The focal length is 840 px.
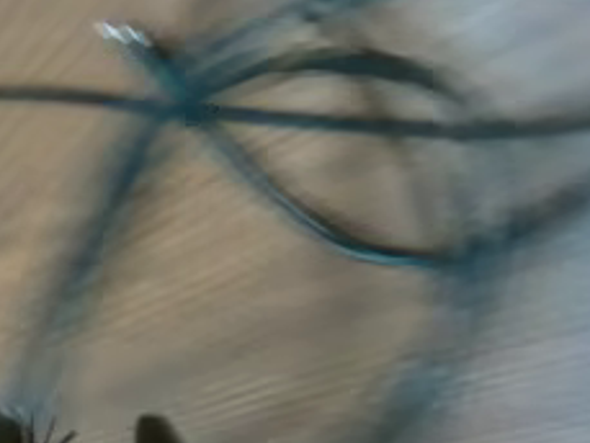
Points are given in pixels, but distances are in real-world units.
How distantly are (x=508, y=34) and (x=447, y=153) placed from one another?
3.6 cm

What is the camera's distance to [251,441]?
31.9 centimetres

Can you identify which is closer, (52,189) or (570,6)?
(570,6)

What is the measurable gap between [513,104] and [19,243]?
20.5 centimetres

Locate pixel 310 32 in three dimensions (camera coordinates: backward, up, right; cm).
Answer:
(-24.5, 5.5, 0.4)

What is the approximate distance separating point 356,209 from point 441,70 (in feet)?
0.164

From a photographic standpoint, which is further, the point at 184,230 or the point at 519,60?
the point at 184,230

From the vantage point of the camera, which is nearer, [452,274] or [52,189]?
[452,274]

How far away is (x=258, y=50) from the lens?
0.835ft

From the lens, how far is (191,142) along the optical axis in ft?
0.916

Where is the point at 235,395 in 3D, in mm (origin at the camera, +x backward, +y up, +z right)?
(-313, -63, -23)

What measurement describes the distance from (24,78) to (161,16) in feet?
0.230

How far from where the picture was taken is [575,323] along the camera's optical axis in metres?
0.246

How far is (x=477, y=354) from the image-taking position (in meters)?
0.262

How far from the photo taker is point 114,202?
11.99 inches

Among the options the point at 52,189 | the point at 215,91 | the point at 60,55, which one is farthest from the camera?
the point at 52,189

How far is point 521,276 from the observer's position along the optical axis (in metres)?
0.247

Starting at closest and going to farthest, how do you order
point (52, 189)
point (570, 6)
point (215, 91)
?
point (570, 6), point (215, 91), point (52, 189)

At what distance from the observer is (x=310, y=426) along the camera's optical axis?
30.2cm

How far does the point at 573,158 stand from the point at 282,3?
0.087 meters

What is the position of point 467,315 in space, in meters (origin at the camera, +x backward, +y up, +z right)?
(-0.259, -0.026, 0.047)

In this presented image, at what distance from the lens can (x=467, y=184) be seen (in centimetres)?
24.3

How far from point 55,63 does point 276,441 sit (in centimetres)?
15.8
